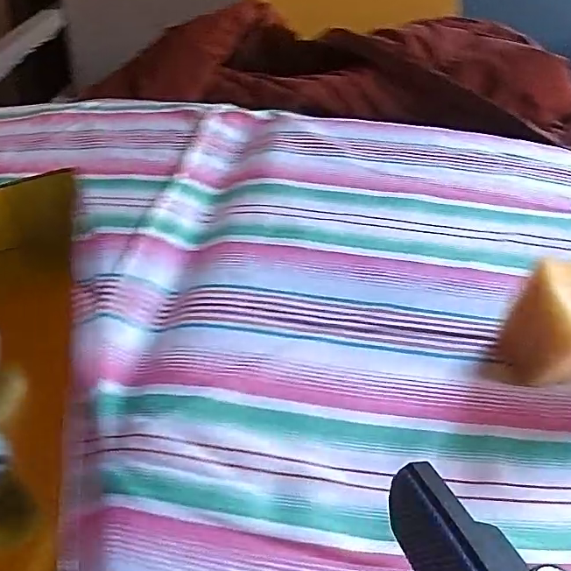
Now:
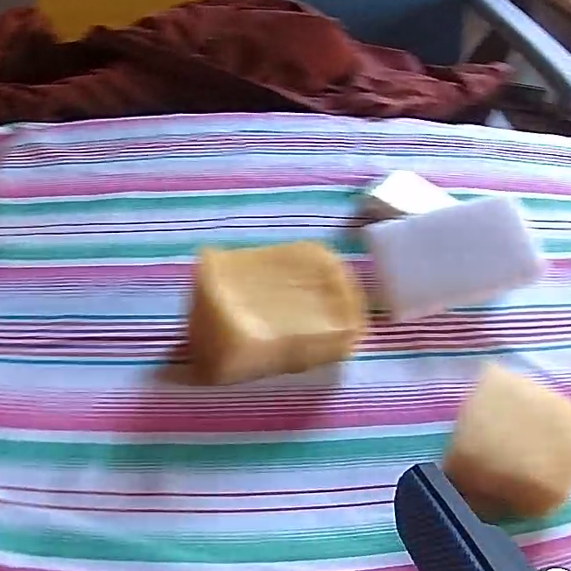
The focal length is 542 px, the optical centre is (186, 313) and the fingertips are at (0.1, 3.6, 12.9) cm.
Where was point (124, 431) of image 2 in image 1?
[456, 421]
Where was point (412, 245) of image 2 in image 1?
out of view
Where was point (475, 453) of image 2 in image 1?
out of view
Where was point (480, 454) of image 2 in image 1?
out of view
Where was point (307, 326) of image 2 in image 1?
out of view
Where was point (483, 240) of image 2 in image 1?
out of view
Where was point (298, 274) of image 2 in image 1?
out of view
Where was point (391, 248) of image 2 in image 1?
out of view
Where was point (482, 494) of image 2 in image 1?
out of view
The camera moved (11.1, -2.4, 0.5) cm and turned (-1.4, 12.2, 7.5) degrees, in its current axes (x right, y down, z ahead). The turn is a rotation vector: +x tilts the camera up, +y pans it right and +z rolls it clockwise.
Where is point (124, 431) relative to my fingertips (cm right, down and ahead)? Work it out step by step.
In image 1: (456, 421)
Lens distortion: too large to triangulate
Estimated depth ≈ 25.1 cm
Right of the camera = (x - centre x) × depth / focal length = (124 - 186) × 25.1 / 542 = -2.9 cm
Down from the camera = (y - centre y) × depth / focal length = (431 - 313) × 25.1 / 542 = 5.5 cm
From the fingertips = (right, down, depth) - fingertips = (-2.9, 5.5, 25.1) - (0.1, 3.6, 12.9) = (-3.0, 1.9, 12.2) cm
Between the fingers? no
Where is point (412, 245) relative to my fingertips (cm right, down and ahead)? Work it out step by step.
In image 1: out of view, so can't triangulate
Estimated depth ≈ 27.9 cm
Right of the camera ≈ 12.5 cm
Down from the camera ≈ -3.8 cm
From the fingertips = (right, down, depth) - fingertips = (12.5, -3.8, 27.9) - (0.1, 3.6, 12.9) = (12.4, -7.4, 15.0) cm
Between the fingers? no
